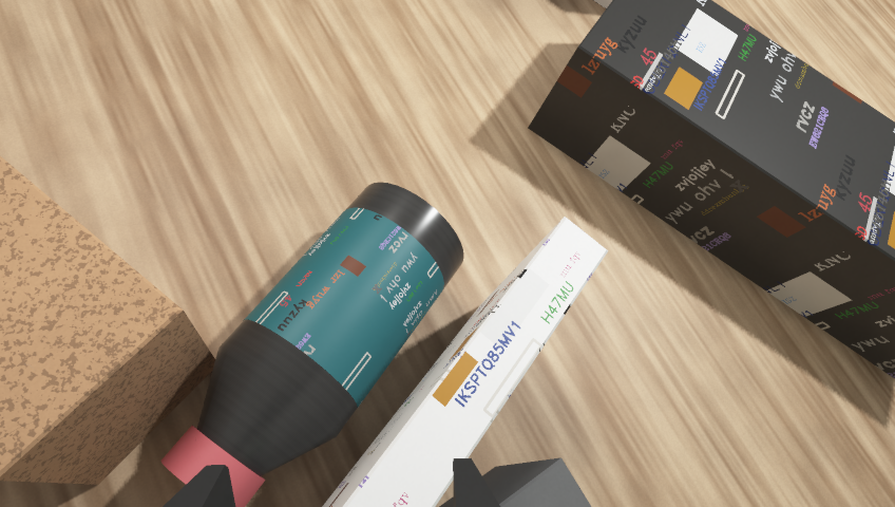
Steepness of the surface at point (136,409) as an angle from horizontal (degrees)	90 deg
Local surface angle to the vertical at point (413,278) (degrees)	55 deg
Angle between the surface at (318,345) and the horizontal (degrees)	8 deg
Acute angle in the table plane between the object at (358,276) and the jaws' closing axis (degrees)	55 deg
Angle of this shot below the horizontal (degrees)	63 deg
